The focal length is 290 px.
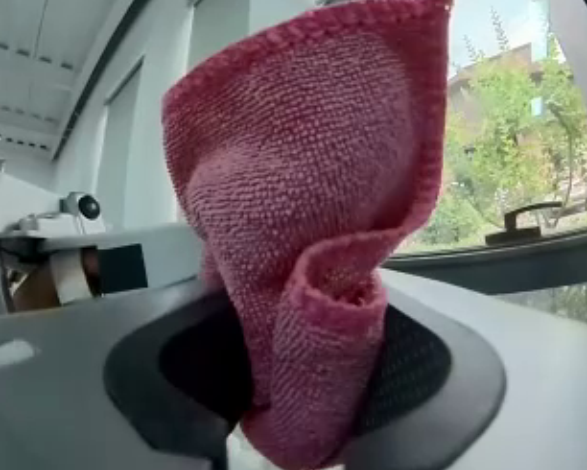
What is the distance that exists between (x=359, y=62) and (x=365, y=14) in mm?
12

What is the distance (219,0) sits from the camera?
3.717 feet

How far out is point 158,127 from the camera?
1.222 m

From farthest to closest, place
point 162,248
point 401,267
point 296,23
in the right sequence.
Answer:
point 401,267 > point 162,248 > point 296,23

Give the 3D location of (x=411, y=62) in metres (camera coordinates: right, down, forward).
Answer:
(0.029, -0.041, 0.058)

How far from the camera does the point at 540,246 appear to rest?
1.580 ft

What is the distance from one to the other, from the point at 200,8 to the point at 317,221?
1.799 m

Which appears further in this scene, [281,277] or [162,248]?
[162,248]

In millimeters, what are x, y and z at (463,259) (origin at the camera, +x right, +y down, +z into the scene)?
(368, 74, 605)

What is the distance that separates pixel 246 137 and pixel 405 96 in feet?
0.135

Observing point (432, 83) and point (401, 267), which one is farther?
point (401, 267)

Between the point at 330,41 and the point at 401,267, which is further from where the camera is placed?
the point at 401,267

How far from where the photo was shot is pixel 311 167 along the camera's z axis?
6.4cm

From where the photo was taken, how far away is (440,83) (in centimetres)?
6.2

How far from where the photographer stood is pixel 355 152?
63 millimetres

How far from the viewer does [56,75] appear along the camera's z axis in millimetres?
2340

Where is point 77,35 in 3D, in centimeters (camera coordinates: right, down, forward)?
(-201.5, -157.5, 186.5)

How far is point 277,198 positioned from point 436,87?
1.96 inches

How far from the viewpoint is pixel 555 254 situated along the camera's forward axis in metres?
0.468

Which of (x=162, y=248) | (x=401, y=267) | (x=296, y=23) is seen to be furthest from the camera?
(x=401, y=267)

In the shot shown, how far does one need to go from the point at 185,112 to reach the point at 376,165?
55 mm

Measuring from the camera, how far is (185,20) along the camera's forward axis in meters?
1.296
